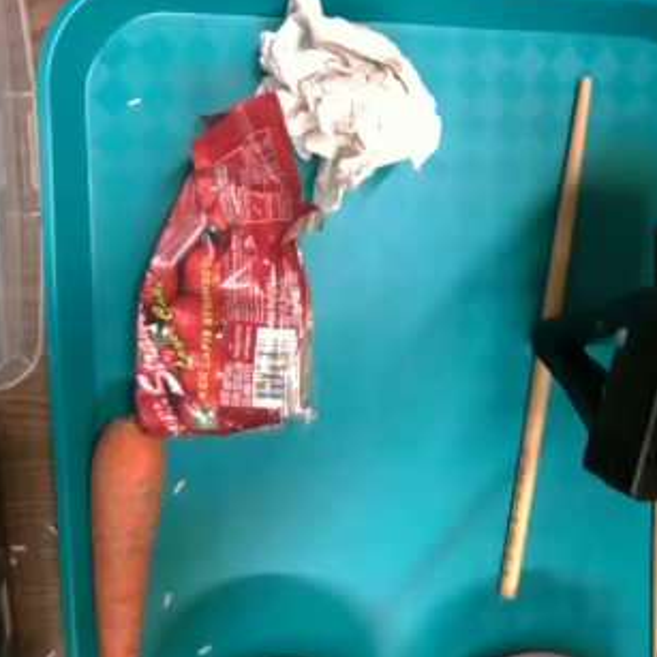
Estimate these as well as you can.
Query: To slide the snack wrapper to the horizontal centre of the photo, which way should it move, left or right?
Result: right
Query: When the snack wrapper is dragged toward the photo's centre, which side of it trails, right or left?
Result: left
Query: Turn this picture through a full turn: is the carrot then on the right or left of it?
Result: left
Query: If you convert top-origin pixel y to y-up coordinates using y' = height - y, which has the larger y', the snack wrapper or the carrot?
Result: the snack wrapper
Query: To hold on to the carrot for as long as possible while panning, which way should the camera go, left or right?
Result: left
